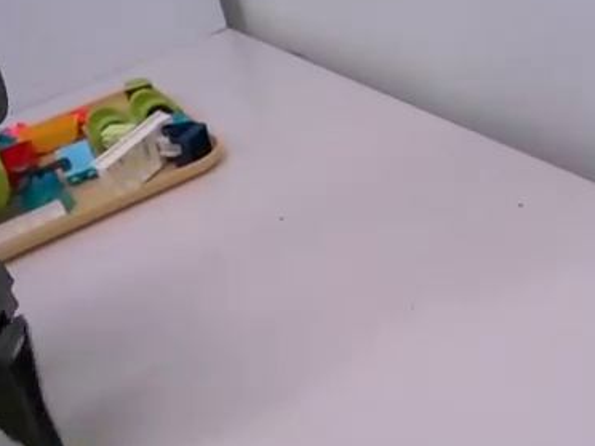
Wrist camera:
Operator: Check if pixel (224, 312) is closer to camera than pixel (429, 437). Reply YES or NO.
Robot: NO
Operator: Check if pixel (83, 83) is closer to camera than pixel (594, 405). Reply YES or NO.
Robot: NO
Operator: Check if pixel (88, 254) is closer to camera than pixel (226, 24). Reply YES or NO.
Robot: YES
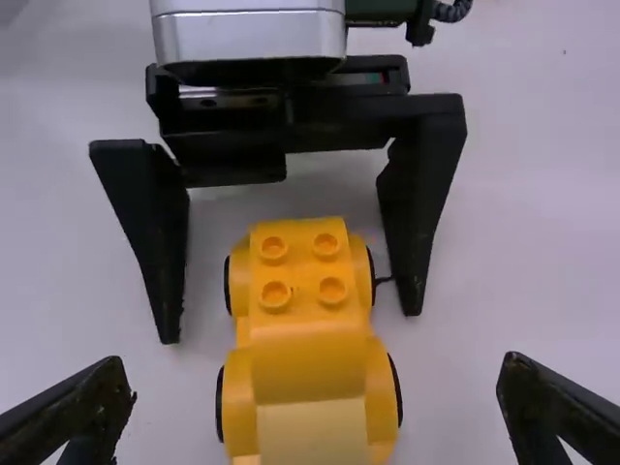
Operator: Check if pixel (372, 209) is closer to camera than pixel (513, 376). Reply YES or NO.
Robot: NO
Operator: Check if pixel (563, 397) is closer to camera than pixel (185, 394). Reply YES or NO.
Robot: YES
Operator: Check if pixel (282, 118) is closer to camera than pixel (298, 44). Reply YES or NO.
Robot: NO
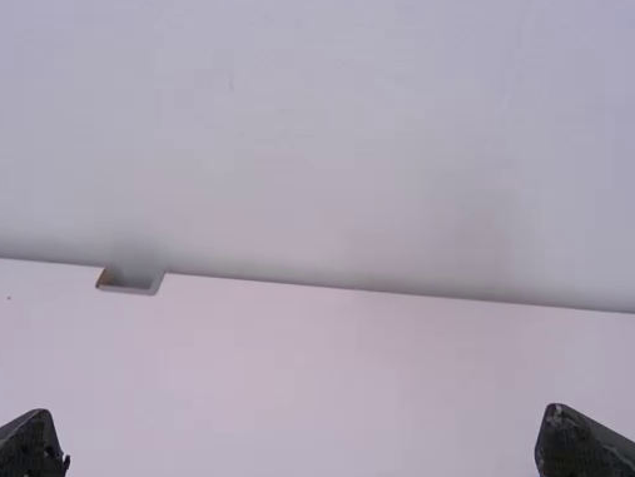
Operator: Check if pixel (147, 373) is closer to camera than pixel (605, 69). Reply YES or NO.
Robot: NO
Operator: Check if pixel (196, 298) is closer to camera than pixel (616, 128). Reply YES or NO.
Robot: NO
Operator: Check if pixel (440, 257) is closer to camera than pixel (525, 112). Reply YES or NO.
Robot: NO
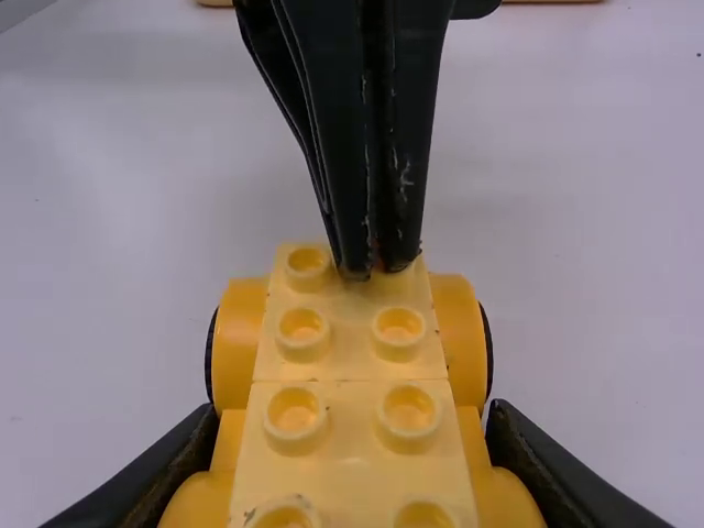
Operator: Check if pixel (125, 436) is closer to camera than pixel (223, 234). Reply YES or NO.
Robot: YES
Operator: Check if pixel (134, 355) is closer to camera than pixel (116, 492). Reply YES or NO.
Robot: NO
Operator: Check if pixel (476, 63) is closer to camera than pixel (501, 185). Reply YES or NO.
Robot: NO
